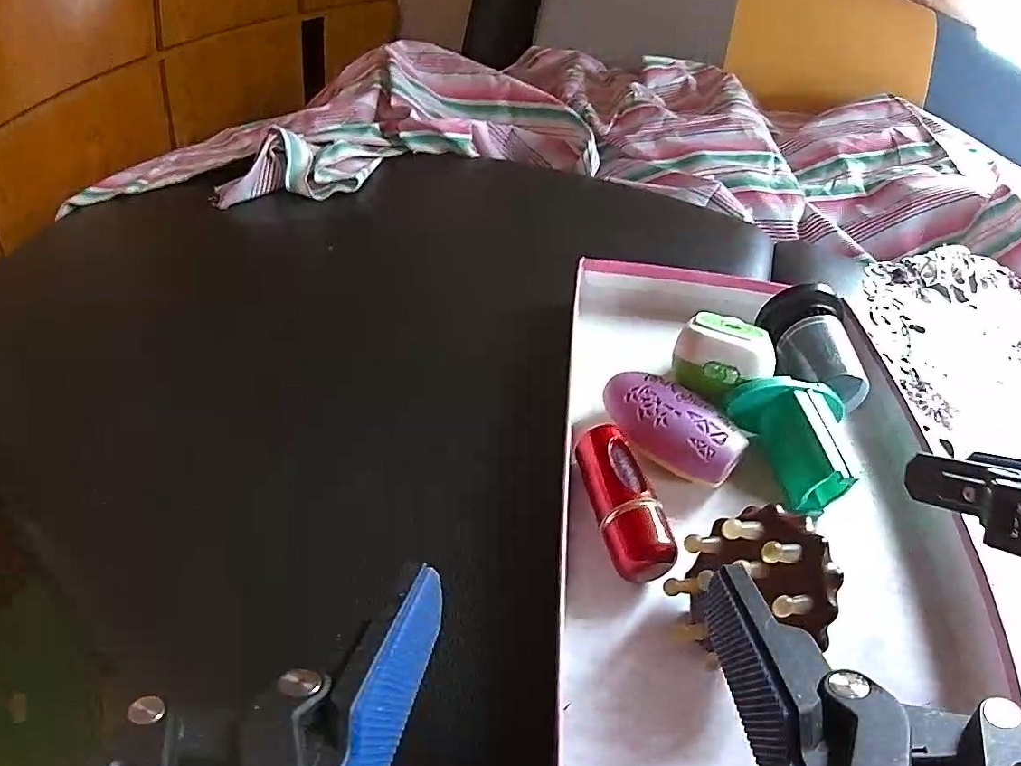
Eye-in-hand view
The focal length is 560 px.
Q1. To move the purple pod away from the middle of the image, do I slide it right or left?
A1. right

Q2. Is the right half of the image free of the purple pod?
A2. no

